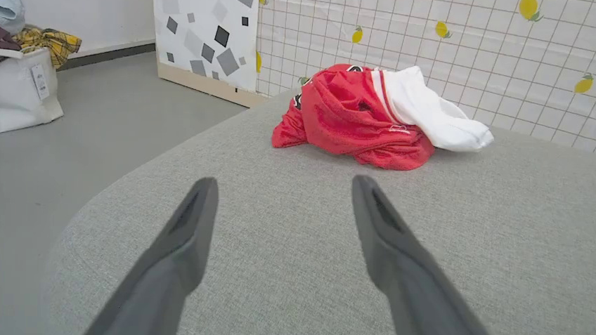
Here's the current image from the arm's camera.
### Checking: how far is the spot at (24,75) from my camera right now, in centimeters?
About 99.2 cm from the camera.

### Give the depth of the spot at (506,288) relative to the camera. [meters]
Around 0.258 m.

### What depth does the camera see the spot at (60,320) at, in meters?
0.269 m.

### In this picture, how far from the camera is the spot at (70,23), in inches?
Somewhere near 58.7 in.

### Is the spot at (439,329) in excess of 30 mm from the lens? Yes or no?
yes

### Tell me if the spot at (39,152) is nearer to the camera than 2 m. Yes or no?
yes

